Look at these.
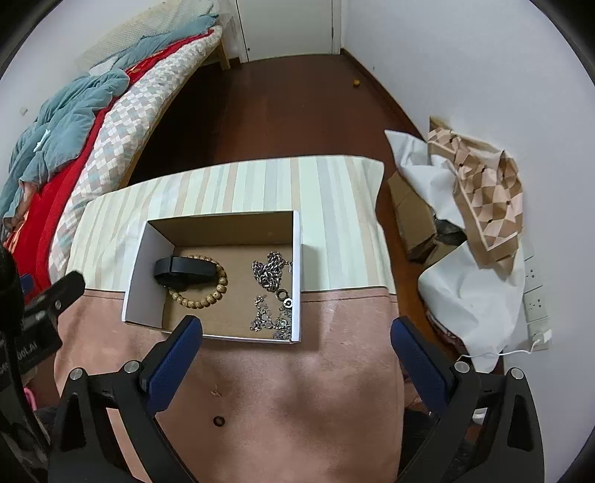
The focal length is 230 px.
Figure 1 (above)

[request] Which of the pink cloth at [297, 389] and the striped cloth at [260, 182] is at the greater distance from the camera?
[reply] striped cloth
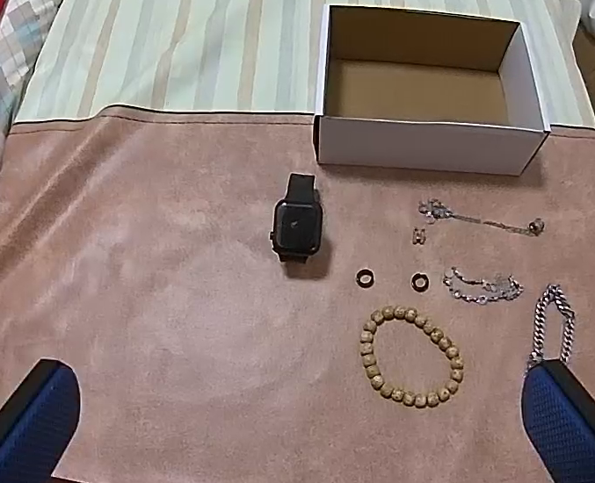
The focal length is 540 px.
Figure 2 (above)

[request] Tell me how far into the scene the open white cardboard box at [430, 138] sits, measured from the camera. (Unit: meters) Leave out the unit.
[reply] 0.400
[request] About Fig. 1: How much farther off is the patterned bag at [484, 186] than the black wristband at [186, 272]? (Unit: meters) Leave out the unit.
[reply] 0.224
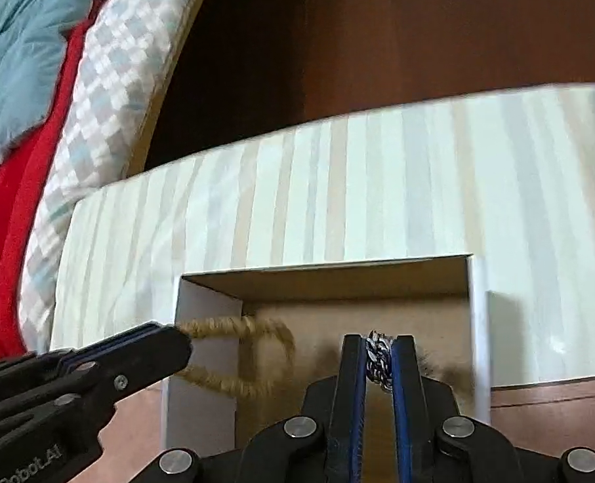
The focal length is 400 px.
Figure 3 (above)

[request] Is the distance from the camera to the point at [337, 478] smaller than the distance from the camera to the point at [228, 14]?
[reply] Yes.
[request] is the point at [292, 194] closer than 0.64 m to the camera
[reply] Yes.
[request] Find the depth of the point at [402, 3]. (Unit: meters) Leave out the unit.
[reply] 0.978
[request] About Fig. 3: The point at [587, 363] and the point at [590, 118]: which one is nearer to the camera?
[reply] point at [587, 363]
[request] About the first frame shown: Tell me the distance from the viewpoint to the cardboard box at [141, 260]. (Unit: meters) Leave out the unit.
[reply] 0.214
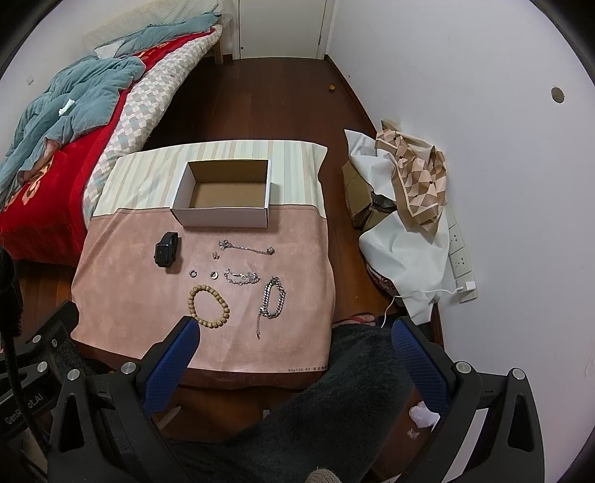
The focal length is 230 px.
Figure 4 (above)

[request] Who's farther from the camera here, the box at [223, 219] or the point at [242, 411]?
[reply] point at [242, 411]
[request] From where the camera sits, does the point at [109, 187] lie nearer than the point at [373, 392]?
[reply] No.
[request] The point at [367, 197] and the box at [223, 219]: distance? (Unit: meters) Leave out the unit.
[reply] 0.588
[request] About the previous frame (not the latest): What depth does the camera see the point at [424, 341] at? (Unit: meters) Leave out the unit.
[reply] 0.232
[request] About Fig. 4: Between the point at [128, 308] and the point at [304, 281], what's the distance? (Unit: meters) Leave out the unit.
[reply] 0.355
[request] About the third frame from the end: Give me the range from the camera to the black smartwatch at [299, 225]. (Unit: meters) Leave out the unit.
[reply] 0.381
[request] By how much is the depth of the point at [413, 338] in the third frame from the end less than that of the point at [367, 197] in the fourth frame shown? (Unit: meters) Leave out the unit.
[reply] 0.422
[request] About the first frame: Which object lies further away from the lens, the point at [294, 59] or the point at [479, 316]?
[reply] point at [294, 59]
